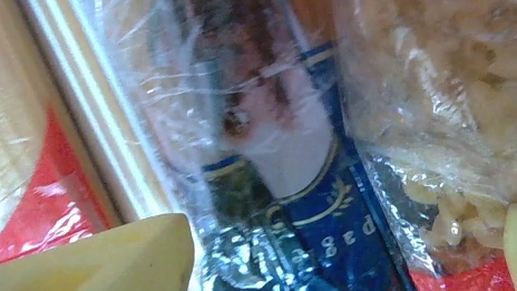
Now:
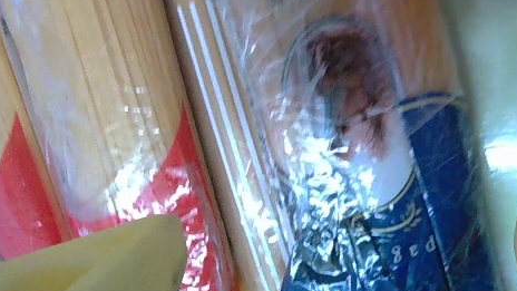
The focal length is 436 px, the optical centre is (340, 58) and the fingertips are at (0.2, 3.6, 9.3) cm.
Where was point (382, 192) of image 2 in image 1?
[299, 172]
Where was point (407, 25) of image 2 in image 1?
out of view
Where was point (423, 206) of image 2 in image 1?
[353, 182]
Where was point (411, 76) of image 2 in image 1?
[313, 20]
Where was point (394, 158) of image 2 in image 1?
[307, 127]
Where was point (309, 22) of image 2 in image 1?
out of view
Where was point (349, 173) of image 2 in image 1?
[253, 154]
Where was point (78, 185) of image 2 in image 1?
out of view
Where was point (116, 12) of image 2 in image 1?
out of view
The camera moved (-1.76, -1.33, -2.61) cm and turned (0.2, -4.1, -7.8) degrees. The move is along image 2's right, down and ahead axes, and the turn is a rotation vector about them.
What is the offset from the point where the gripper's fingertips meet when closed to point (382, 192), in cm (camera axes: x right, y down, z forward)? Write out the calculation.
Match in image 1: (299, 172)
Lens distortion: small
With the camera's turn undone = (299, 172) rotated by (-0.2, 4.1, 7.8) degrees = (315, 169)
Disparity in x = 315 - 382 = -67 px
Pixels from centre = 315 - 340 = -25 px
Depth = (focal length * move right - pixels from centre * move ahead) / disparity = (436 * (-1.76) - (-25) * (-2.61)) / (-67) = (-767.36 - 65.25) / (-67) = -832.61 / (-67) = 12.4 cm
Right of the camera = (x - centre x) * depth / focal length = (382 - 340) * 12.4 / 436 = 1.2 cm
Down from the camera = (y - centre y) * depth / focal length = (192 - 58) * 12.4 / 436 = 3.8 cm
From the fingertips = (right, down, depth) - fingertips = (1.2, 3.8, 12.4) - (0.2, 3.6, 9.3) = (1.0, 0.2, 3.1) cm
If I closed now, would that point be between the fingertips? no
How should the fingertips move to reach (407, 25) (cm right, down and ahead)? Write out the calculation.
Match in image 1: out of view, so can't triangulate
Estimated depth ~ 12.0 cm
Right of the camera = (x - centre x) * depth / focal length = (407 - 340) * 12.0 / 436 = 1.8 cm
Down from the camera = (y - centre y) * depth / focal length = (25 - 58) * 12.0 / 436 = -0.9 cm
From the fingertips = (right, down, depth) - fingertips = (1.8, -0.9, 12.0) - (0.2, 3.6, 9.3) = (1.6, -4.5, 2.7) cm
If I closed now, would that point be between the fingertips? no
